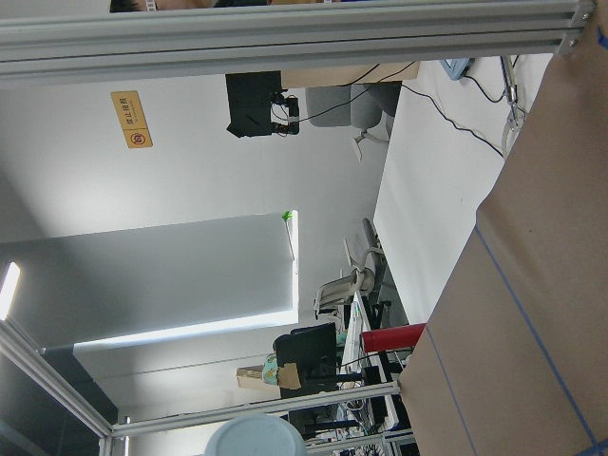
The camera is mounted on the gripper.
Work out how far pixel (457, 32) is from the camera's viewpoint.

About 495 millimeters.

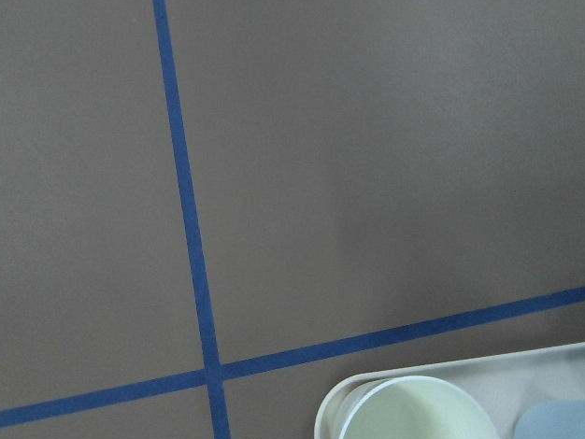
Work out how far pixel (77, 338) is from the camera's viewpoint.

About 282 millimeters.

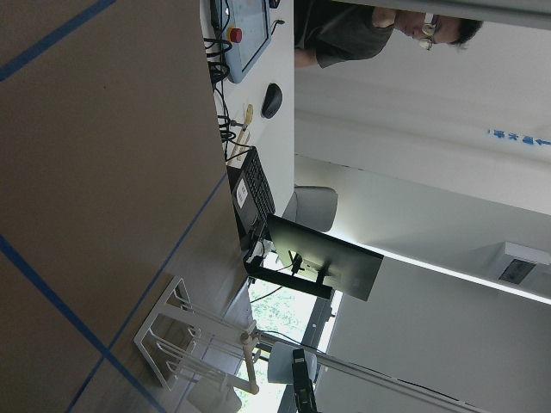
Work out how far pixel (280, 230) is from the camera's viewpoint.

About 1100 millimeters.

